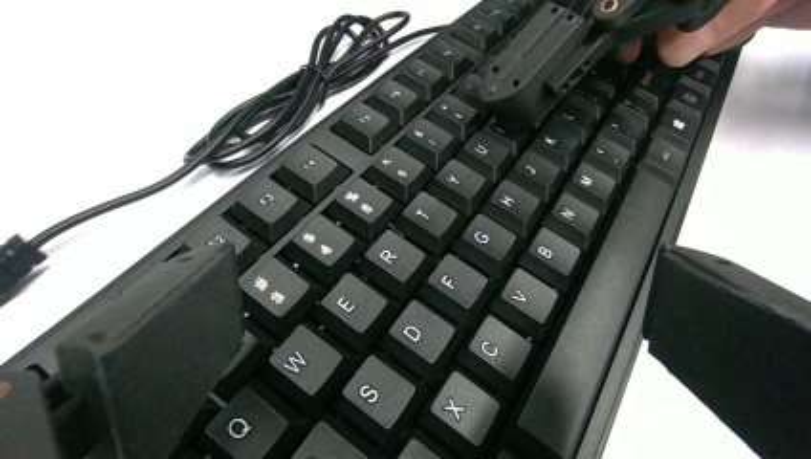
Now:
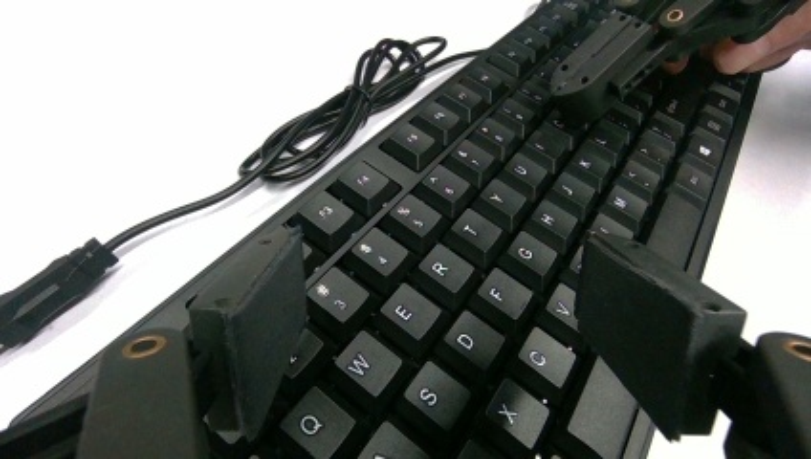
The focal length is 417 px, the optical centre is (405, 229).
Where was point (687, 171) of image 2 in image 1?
[659, 146]
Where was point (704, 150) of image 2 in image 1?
[678, 123]
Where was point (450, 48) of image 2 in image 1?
[413, 23]
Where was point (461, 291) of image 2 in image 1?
[410, 280]
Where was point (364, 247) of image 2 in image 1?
[307, 236]
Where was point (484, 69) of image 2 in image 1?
[447, 44]
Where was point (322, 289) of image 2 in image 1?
[259, 283]
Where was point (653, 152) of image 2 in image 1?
[623, 127]
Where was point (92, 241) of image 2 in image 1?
[15, 238]
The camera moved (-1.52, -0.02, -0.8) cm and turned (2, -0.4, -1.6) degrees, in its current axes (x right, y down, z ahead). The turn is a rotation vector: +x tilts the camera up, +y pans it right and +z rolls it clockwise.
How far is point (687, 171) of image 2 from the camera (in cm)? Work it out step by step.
Same point in image 1: (659, 146)
Lens distortion: small
With the camera's turn undone = (659, 146) rotated by (-2, 0.4, 1.6) degrees = (663, 168)
Parallax in x = 663 − 687 = -24 px
Pixels from centre = 663 − 405 = 258 px
Depth = (focal length × move right − pixels from centre × move ahead) / parallax = (417 × (-1.52) − 258 × (-0.8)) / (-24) = (-633.84 − (-206.4)) / (-24) = -427.44 / (-24) = 17.8 cm
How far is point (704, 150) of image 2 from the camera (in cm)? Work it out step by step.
Same point in image 1: (678, 123)
Lens distortion: small
With the camera's turn undone = (678, 123) rotated by (-2, 0.4, 1.6) degrees = (683, 146)
Parallax in x = 683 − 704 = -21 px
Pixels from centre = 683 − 405 = 278 px
Depth = (focal length × move right − pixels from centre × move ahead) / parallax = (417 × (-1.52) − 278 × (-0.8)) / (-21) = (-633.84 − (-222.4)) / (-21) = -411.44 / (-21) = 19.6 cm
